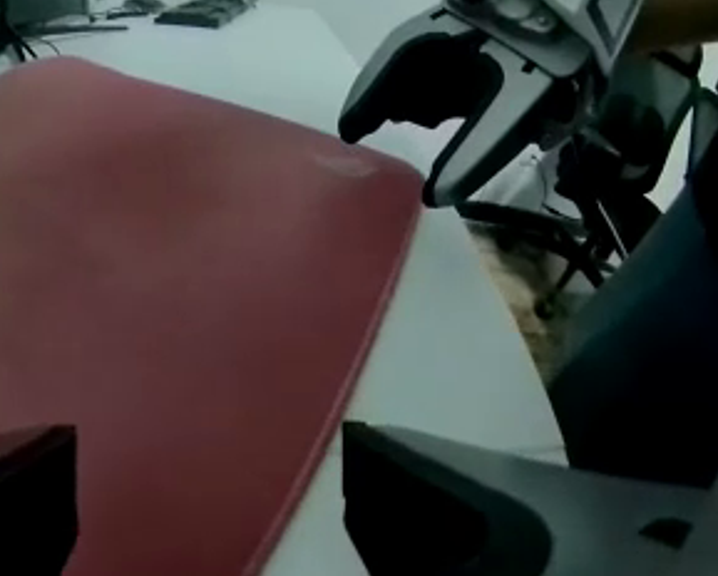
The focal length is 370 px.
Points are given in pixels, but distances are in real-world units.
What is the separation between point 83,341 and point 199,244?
0.084m

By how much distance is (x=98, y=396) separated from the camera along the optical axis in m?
0.120

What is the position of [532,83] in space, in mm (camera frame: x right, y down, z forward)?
(102, -107, 198)

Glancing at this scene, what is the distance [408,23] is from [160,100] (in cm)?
23.9

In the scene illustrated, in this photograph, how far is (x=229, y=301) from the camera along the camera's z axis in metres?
0.175

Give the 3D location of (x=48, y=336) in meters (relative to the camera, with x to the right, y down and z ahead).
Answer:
(-0.131, 0.025, 0.125)

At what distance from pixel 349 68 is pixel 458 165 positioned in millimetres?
444

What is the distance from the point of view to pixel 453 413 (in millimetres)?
181

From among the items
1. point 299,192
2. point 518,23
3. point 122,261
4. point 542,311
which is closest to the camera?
point 122,261

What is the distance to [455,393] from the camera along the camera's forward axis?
0.189 m

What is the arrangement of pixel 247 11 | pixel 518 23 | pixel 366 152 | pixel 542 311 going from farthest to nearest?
1. pixel 542 311
2. pixel 247 11
3. pixel 366 152
4. pixel 518 23

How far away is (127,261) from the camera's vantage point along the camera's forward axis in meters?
0.167

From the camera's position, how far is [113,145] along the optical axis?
230mm

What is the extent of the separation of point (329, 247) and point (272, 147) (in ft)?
0.395

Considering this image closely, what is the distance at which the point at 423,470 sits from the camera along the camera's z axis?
0.070 metres

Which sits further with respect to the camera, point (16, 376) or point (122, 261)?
point (122, 261)

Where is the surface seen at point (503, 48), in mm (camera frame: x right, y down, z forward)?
(94, -135, 208)

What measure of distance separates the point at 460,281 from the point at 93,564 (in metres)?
0.233

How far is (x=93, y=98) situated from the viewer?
276mm

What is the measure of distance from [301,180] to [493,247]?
5.784 feet

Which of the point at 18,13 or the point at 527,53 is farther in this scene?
the point at 18,13

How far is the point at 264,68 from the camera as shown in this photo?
1.509 ft
